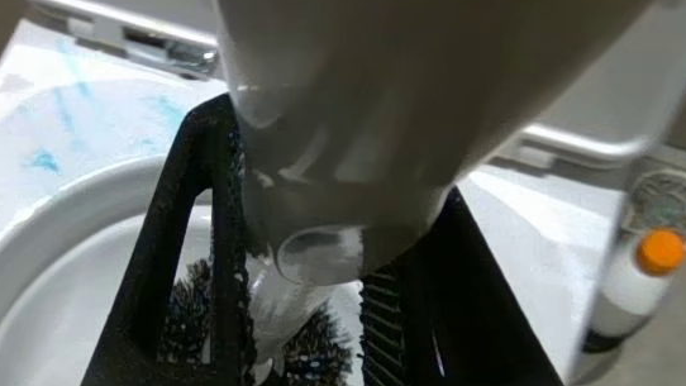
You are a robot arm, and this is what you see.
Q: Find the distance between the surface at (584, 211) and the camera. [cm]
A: 48.9 cm
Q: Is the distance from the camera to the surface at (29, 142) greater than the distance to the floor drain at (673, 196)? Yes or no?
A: no
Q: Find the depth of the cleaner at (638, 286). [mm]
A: 658 mm
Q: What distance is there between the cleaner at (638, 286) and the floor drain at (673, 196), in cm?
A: 34.7 cm
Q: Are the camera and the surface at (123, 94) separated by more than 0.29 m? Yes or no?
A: yes
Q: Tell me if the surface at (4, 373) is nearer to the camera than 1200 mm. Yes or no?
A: yes
